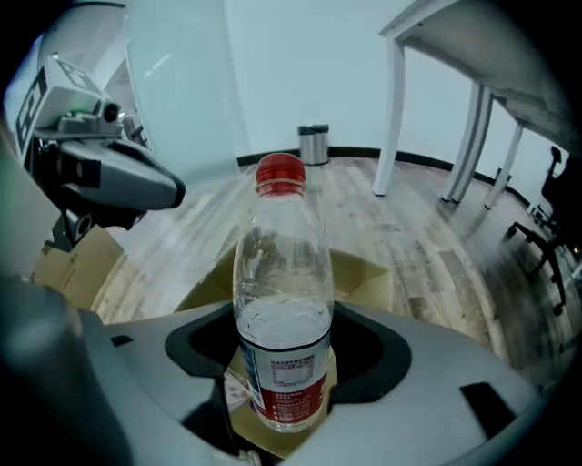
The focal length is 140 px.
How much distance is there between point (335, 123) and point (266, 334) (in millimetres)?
1351

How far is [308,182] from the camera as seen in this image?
2.564ft

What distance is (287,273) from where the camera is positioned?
76mm

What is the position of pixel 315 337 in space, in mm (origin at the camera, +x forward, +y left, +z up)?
(74, -17, -65)

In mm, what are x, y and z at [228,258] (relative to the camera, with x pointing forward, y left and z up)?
(255, 117, -46)

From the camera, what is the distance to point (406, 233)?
1.389 ft

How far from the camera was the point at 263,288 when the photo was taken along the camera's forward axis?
7.5 cm

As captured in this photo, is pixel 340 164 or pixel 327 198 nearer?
pixel 327 198

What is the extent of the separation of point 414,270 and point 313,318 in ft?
1.456

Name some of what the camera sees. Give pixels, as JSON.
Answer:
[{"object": "clear plastic bottle", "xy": [283, 301]}]

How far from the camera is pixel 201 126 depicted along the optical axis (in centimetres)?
79.7

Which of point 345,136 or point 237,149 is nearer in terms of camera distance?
point 345,136

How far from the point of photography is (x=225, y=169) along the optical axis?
40.66 inches

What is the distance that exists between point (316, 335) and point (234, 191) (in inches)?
35.75

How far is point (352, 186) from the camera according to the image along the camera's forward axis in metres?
0.700

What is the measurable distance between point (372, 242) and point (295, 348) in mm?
450

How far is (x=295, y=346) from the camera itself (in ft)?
0.230
